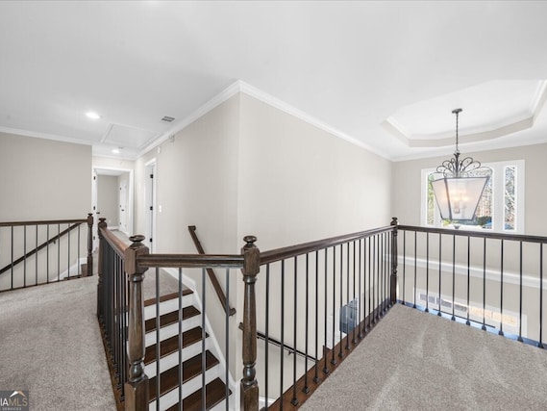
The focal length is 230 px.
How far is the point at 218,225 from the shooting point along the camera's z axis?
109 inches

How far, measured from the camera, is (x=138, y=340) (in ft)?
3.70

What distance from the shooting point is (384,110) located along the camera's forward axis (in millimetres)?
3145

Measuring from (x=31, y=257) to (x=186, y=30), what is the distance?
4865 mm

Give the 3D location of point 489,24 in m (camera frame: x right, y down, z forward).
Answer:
(1.53, -1.28, 1.66)

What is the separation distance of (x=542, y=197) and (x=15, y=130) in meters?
9.25

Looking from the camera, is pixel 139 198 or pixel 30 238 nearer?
pixel 30 238

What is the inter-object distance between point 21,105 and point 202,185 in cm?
257

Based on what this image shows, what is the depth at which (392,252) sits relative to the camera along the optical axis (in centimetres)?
273

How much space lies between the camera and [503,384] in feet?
5.16

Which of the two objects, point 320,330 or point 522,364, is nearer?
point 522,364

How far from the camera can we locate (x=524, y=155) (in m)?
4.40

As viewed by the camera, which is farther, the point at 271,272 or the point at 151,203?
the point at 151,203

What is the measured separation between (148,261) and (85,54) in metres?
2.08

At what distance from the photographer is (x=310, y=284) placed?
133 inches

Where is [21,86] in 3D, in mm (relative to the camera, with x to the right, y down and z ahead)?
(-2761, -1307, 2589)

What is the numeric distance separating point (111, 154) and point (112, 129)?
2404mm

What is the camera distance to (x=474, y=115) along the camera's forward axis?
3.78 m

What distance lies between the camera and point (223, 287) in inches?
111

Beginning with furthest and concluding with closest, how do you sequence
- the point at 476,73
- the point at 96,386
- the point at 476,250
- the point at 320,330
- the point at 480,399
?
the point at 476,250 > the point at 320,330 > the point at 476,73 > the point at 96,386 > the point at 480,399

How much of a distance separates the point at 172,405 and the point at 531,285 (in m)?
6.02

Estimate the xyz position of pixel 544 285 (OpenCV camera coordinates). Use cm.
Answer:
(482, 142, 415)

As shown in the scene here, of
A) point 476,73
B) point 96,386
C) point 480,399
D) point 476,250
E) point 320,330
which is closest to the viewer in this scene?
point 480,399
